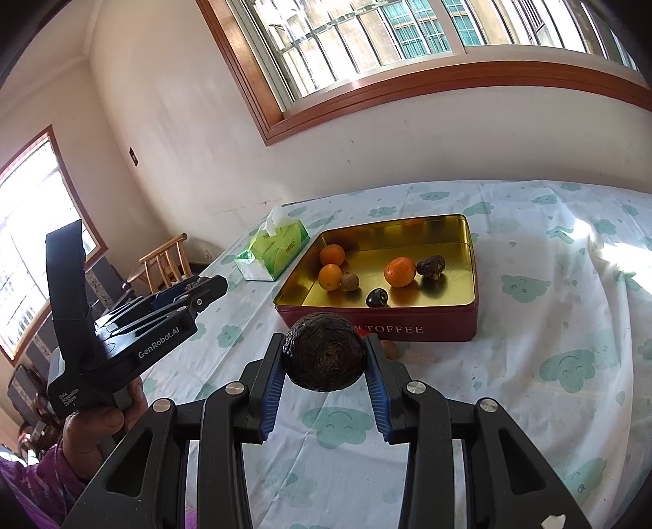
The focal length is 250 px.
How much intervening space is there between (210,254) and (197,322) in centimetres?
175.0

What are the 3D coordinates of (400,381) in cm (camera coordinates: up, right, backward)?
(-3.8, 2.8, -8.3)

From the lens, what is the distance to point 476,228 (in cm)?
34.5

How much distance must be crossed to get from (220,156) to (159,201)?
1414mm

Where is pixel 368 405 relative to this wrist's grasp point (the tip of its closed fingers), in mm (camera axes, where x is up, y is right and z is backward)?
(-82, 39, -78)

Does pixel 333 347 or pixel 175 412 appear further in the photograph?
pixel 333 347

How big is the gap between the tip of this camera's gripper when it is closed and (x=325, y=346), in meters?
0.03

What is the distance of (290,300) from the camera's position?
34.0 centimetres

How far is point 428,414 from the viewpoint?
63mm

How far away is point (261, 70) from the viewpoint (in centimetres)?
72.5

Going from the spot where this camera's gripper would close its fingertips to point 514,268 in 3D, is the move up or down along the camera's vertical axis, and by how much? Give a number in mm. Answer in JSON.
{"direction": "up", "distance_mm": 48}

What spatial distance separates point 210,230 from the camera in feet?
5.54

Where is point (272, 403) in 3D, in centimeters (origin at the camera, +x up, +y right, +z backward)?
(-4.6, -1.9, -8.1)

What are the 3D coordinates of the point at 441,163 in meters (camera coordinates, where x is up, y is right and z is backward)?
(0.319, 0.326, -0.597)

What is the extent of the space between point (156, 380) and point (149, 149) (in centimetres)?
198.8

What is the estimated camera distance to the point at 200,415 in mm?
67

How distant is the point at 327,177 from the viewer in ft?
2.80

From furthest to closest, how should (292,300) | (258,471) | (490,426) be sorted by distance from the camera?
1. (292,300)
2. (258,471)
3. (490,426)

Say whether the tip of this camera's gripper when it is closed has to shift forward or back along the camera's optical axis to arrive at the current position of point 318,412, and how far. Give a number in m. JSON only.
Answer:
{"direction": "forward", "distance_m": 0.091}

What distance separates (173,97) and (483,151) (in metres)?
1.50

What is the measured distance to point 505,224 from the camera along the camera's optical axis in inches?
12.75

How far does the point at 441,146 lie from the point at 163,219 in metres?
2.68

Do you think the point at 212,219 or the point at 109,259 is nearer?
the point at 212,219

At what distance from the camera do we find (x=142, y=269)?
165.0 centimetres

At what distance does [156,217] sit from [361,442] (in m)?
2.98

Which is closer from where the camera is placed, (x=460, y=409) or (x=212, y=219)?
(x=460, y=409)

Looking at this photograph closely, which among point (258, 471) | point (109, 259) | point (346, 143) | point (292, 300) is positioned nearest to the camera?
point (258, 471)
